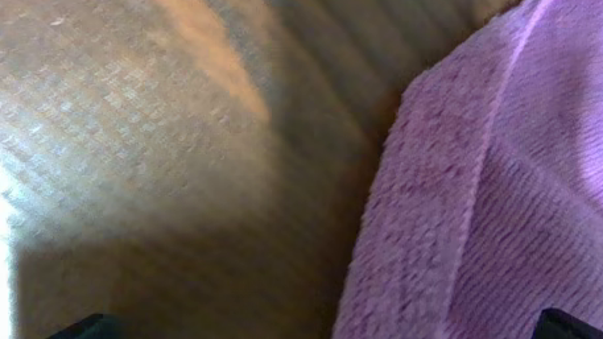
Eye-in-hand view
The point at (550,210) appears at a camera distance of 12.6 centimetres.
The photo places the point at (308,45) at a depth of 11.1 centimetres.
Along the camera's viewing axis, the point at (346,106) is 11.5 centimetres out.
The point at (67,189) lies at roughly 9.5 centimetres from the camera.
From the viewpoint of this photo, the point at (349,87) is 11.5 centimetres away.
